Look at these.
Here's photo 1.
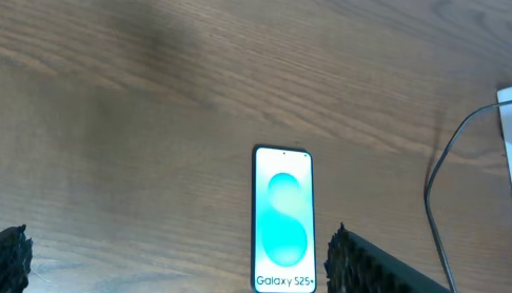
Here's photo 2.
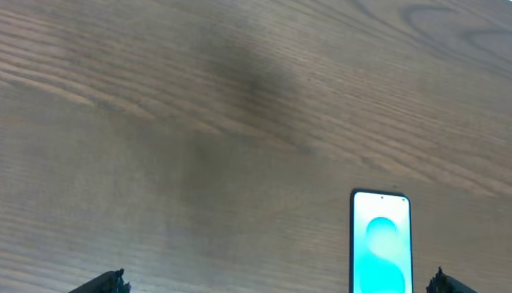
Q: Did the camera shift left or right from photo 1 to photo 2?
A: left
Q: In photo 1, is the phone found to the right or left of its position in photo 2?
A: left
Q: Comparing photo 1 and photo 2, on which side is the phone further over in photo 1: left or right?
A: left
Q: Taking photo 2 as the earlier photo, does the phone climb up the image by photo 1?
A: yes
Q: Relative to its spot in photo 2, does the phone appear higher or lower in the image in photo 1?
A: higher
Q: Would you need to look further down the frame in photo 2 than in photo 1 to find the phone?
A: yes
